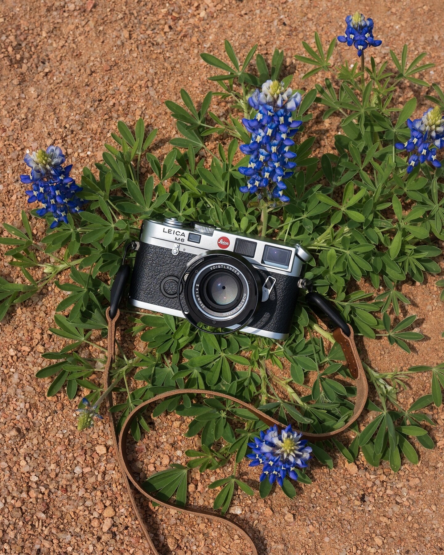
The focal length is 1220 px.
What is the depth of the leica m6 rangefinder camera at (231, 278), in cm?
96.3
